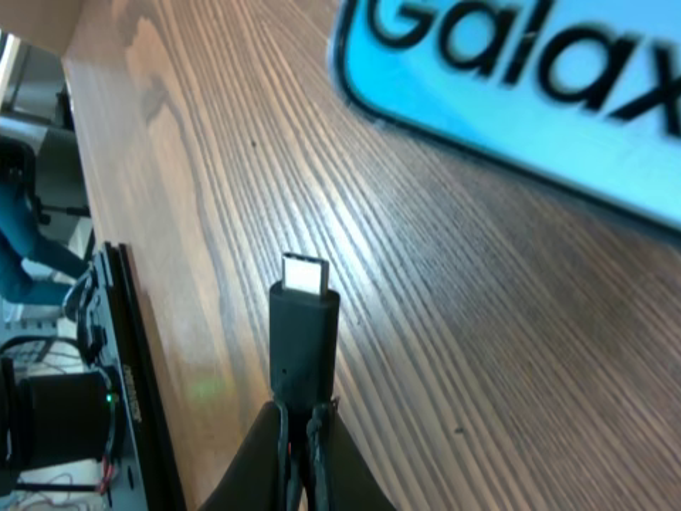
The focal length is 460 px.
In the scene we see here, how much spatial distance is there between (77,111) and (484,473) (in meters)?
0.581

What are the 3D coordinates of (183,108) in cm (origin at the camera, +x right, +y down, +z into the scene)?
(-12.3, -11.4, 34.8)

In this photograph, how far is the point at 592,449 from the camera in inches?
5.82

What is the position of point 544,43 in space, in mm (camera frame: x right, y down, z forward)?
(19, -20, 46)

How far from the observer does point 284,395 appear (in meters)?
0.091

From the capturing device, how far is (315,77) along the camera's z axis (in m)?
0.250

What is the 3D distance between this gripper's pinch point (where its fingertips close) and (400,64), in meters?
0.072

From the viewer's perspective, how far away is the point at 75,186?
2121 mm

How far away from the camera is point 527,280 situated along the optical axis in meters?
0.166

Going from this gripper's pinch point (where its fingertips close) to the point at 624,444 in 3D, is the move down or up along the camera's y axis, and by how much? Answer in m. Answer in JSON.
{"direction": "down", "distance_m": 0.021}

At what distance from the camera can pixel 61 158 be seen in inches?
79.45

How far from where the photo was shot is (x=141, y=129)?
1.310 feet

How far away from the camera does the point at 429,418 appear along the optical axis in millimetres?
185

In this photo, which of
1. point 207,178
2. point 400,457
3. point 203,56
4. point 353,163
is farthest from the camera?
point 203,56

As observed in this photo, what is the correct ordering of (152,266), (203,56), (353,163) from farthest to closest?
(152,266)
(203,56)
(353,163)

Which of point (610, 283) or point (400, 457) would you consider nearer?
point (610, 283)

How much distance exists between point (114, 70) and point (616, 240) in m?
0.485

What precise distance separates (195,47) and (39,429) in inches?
11.49

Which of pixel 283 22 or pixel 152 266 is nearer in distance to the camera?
pixel 283 22

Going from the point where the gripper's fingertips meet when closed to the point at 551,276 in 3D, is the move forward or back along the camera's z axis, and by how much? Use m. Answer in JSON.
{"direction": "forward", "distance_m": 0.067}

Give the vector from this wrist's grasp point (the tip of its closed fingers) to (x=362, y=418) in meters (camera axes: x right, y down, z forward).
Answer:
(0.018, 0.038, 0.112)

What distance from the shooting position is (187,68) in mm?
349

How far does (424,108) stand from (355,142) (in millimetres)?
178

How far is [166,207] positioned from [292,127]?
148mm

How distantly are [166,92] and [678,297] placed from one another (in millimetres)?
365

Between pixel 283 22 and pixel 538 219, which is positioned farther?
pixel 283 22

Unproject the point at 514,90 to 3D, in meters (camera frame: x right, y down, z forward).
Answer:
(0.017, -0.017, 0.048)
